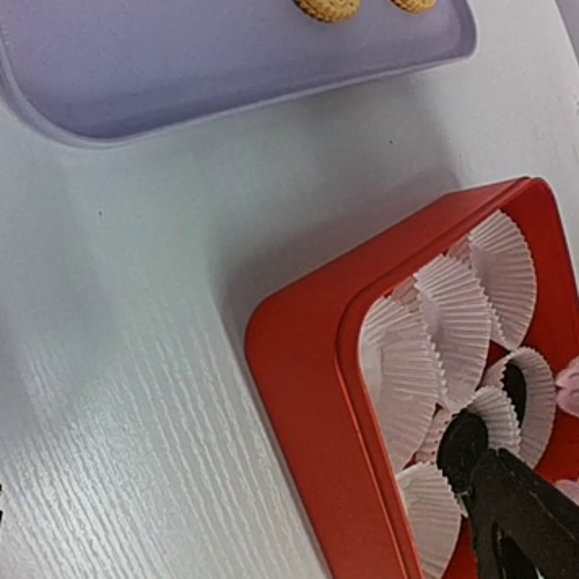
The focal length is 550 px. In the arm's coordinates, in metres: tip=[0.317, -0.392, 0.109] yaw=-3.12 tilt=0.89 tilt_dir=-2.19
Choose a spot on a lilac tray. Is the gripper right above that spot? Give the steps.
Lilac tray: at (140, 15)
Spot straight below the gripper: (62, 421)
Offset right in the image: about 0.019 m
Offset up in the image: about 0.153 m
Image right, in the arm's axes = (cos(yaw), sin(yaw)) = (cos(-3.12), sin(-3.12)) = (-1.000, -0.022)
Image up, in the arm's axes = (-sin(yaw), cos(yaw)) = (0.022, -1.000)
Move = offset right * image right + offset up * image up = 0.019 * (-1.000, -0.022) + 0.153 * (0.022, -1.000) = (-0.016, -0.153) m
New position = tip + move = (0.317, -0.392) + (-0.016, -0.153) = (0.301, -0.545) m
Length of the move = sqrt((-0.016)^2 + (-0.153)^2) = 0.154 m
Lined up (within 0.02 m)? 0.154 >= 0.02, so no
